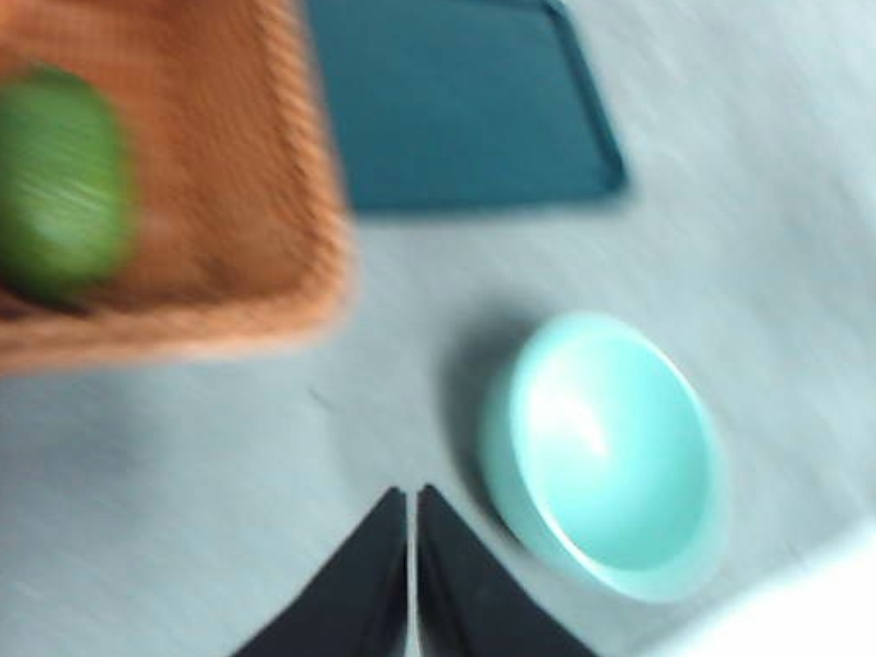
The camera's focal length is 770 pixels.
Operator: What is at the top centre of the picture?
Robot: It is a flat, dark teal tray with a raised edge.
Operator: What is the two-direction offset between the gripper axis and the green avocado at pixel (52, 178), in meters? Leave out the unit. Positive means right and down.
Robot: -0.115, -0.027
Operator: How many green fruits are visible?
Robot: There is one green fruit visible.
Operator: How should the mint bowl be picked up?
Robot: Grip it gently by the rim and keep it level as you lift.
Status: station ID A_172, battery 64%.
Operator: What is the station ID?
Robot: A_172
